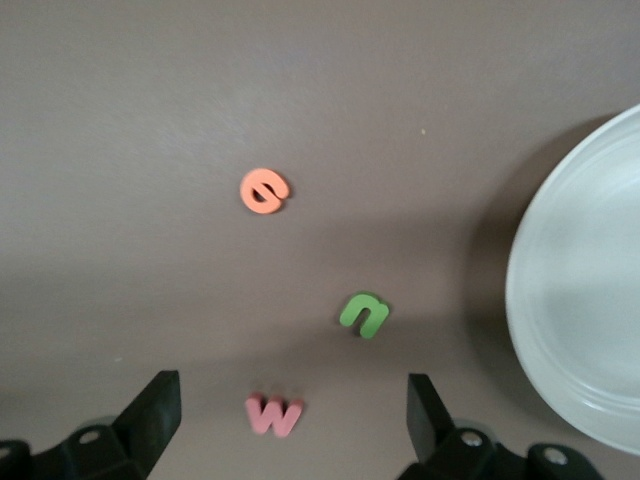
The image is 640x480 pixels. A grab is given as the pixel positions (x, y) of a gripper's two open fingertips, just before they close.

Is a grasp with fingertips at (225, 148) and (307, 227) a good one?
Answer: Yes

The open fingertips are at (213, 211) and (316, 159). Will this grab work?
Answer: Yes

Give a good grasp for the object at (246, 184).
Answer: [[259, 150], [271, 230]]

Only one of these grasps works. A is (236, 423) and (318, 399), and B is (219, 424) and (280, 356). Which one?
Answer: A

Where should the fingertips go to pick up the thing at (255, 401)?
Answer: [[268, 443], [278, 382]]

